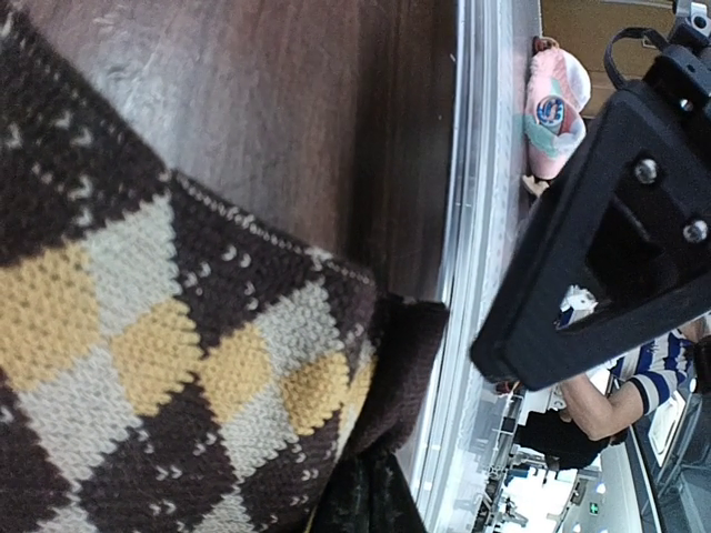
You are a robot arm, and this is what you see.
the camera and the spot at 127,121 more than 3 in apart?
No
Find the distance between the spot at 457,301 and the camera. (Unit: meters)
0.175
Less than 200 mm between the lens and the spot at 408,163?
Yes
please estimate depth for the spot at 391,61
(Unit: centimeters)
8.8
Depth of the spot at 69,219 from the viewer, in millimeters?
28
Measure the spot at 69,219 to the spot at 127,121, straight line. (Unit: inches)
0.6
